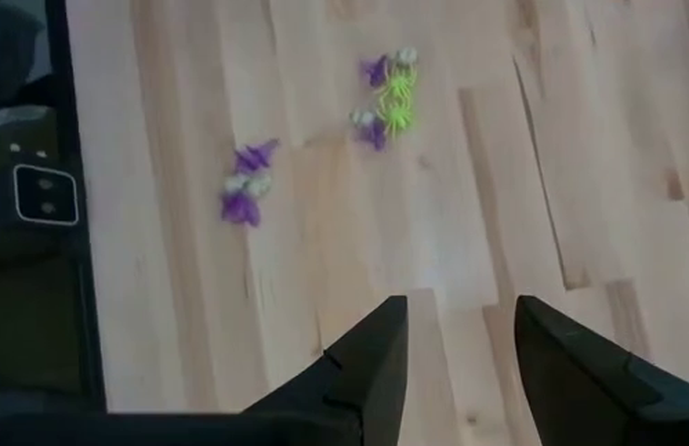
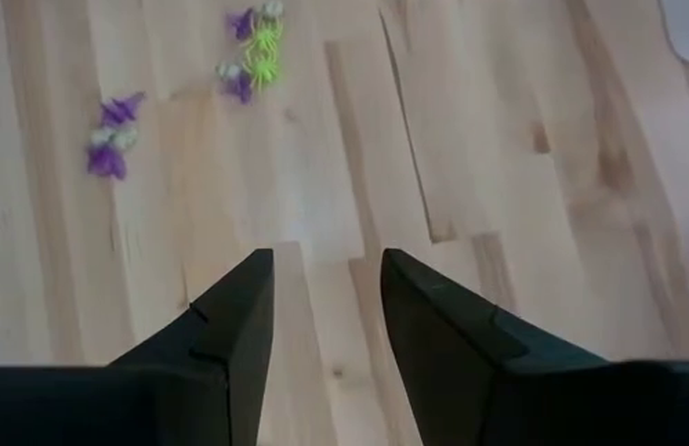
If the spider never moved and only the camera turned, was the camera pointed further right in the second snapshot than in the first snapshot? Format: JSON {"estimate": "yes"}
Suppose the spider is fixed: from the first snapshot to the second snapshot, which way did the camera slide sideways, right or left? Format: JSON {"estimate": "right"}
